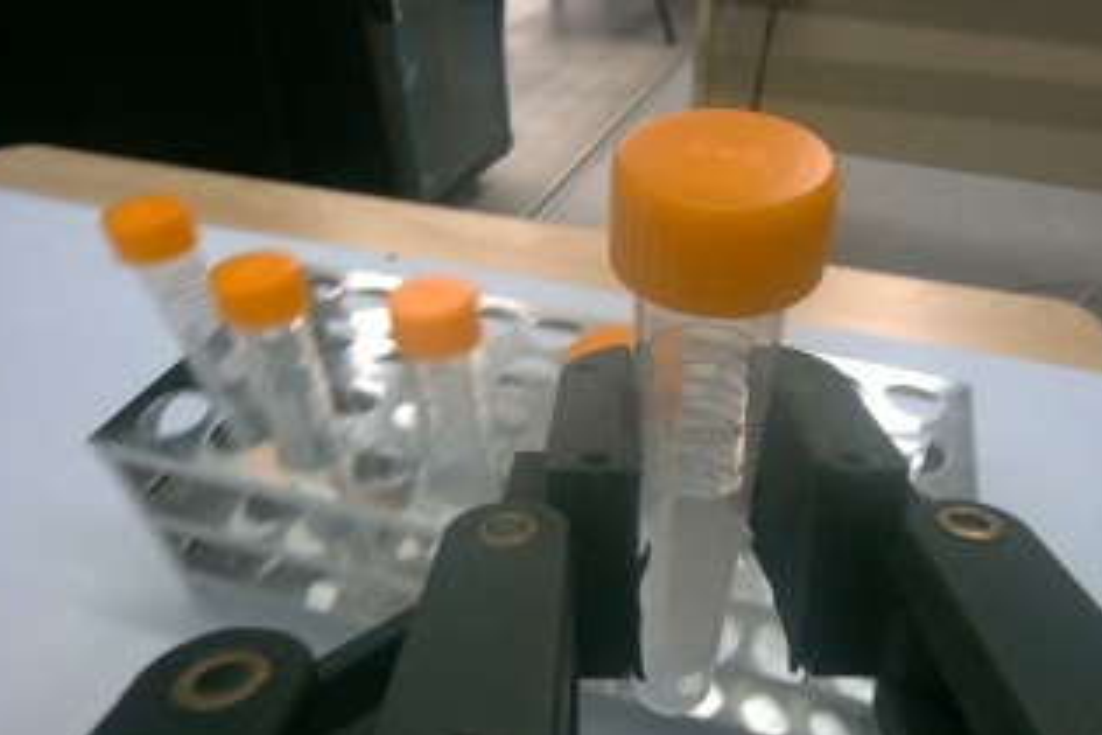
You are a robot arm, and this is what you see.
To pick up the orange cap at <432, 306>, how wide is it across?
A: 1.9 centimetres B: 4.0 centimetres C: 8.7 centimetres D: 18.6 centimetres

A

